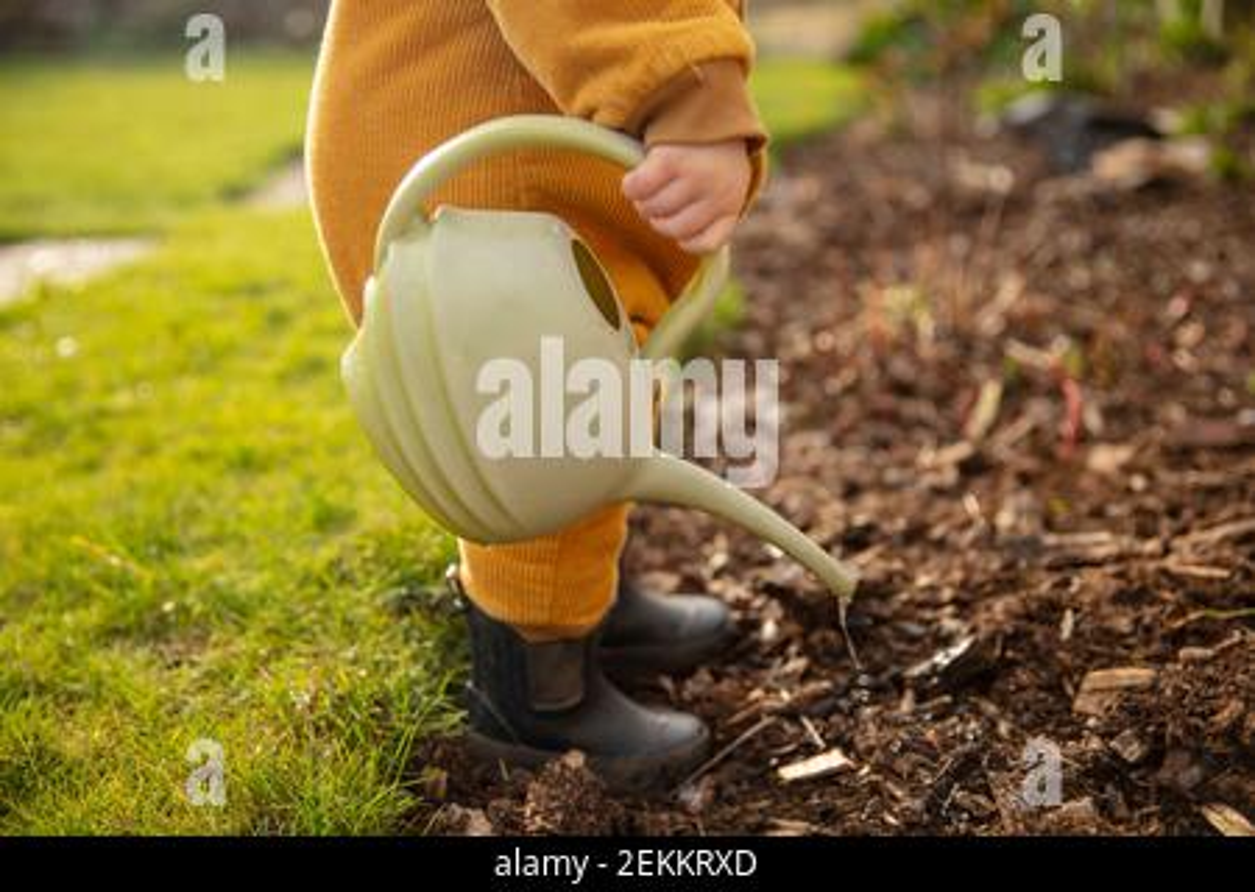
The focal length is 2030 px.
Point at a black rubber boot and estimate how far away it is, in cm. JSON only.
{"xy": [570, 709], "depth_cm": 139.7}
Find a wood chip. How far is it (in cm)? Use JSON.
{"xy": [1111, 687], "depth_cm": 135.6}
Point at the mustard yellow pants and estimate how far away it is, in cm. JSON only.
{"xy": [578, 550], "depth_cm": 132.6}
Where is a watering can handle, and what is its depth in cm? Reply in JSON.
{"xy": [548, 137], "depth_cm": 111.7}
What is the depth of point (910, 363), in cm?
206.6
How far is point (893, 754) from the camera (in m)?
1.342
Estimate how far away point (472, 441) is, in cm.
113.1
